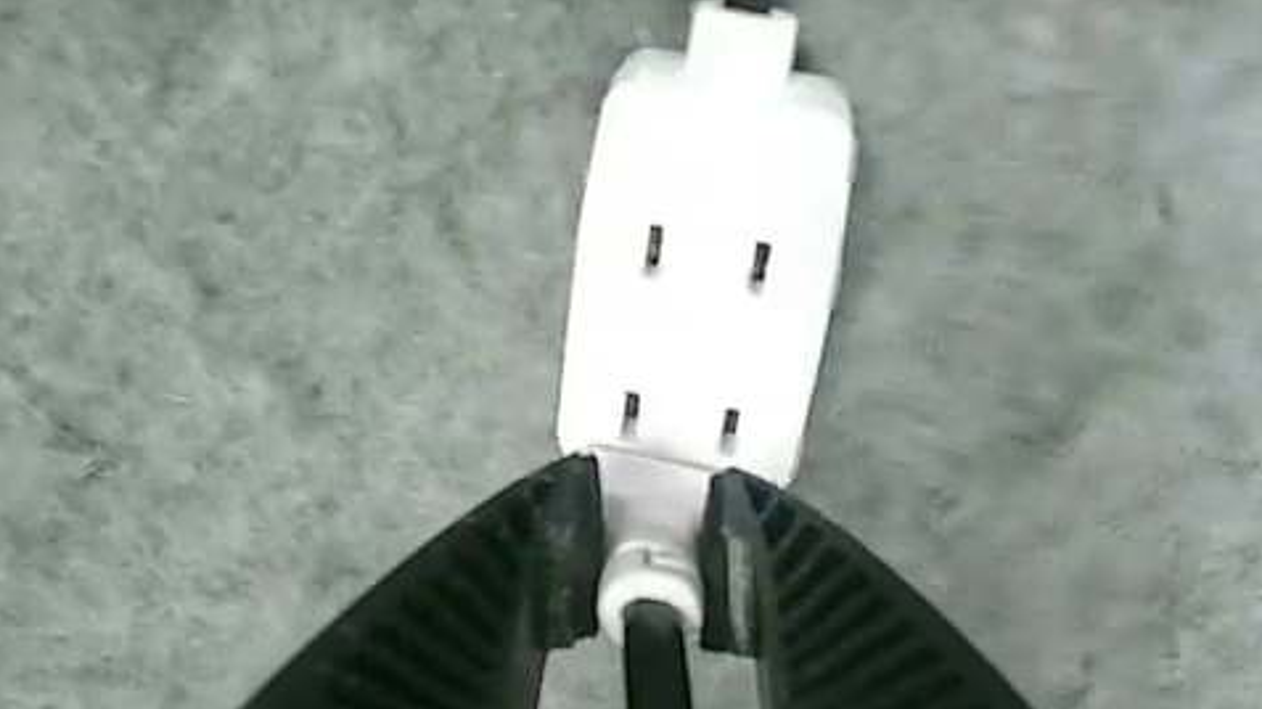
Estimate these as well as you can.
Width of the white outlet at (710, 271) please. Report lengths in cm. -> about 3.1 centimetres
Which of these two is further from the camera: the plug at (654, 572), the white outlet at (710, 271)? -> the white outlet
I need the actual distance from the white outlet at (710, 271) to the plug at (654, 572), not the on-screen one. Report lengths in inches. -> about 1.5 inches
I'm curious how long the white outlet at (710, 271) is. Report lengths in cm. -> about 5.3 centimetres
